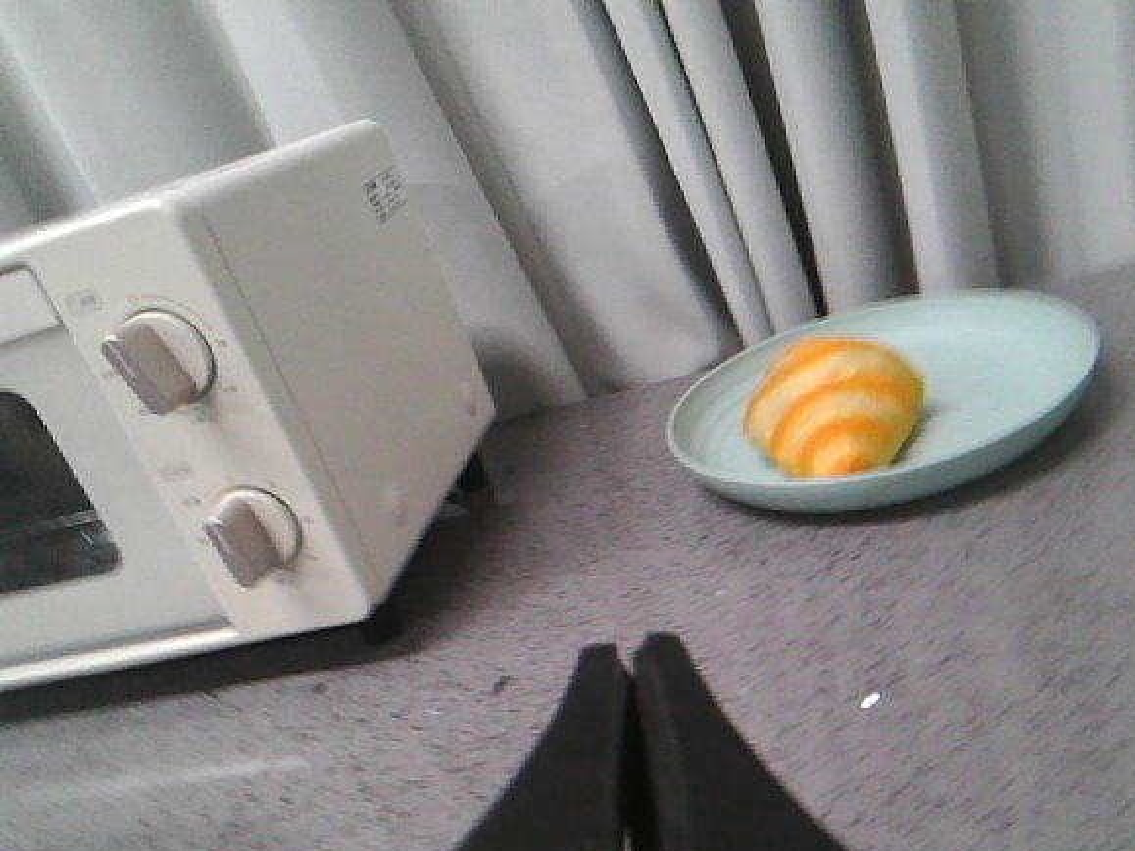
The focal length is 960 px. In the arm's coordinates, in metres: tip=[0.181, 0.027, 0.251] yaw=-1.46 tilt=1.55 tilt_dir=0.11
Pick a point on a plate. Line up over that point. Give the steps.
Plate: at (1020, 361)
Going straight down, the gripper lands: below the picture
Offset right in the picture ≈ 0.167 m
Offset up in the picture ≈ 0.358 m
Picture right, in the arm's axes = (cos(yaw), sin(yaw)) = (cos(-1.46), sin(-1.46)) = (0.111, -0.994)
Picture up, in the arm's axes = (-sin(yaw), cos(yaw)) = (0.994, 0.111)
Move = offset right · picture right + offset up · picture up = 0.167 · (0.111, -0.994) + 0.358 · (0.994, 0.111) = (0.374, -0.126) m
Goal = tip + move = (0.181, 0.027) + (0.374, -0.126) = (0.555, -0.099) m
Distance to move = √(0.374² + (-0.126)²) = 0.395 m
Lined up already (within 0.02 m)? 0.395 ≥ 0.02, so no
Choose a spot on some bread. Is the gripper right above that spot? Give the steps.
Bread: at (836, 406)
Going straight down, the gripper lands: below the picture
Offset right in the picture ≈ 0.069 m
Offset up in the picture ≈ 0.303 m
Picture right, in the arm's axes = (cos(yaw), sin(yaw)) = (cos(-1.46), sin(-1.46)) = (0.111, -0.994)
Picture up, in the arm's axes = (-sin(yaw), cos(yaw)) = (0.994, 0.111)
Move = offset right · picture right + offset up · picture up = 0.069 · (0.111, -0.994) + 0.303 · (0.994, 0.111) = (0.309, -0.035) m
Goal = tip + move = (0.181, 0.027) + (0.309, -0.035) = (0.490, -0.008) m
Distance to move = √(0.309² + (-0.035)²) = 0.311 m
Lined up (within 0.02 m)? 0.311 ≥ 0.02, so no
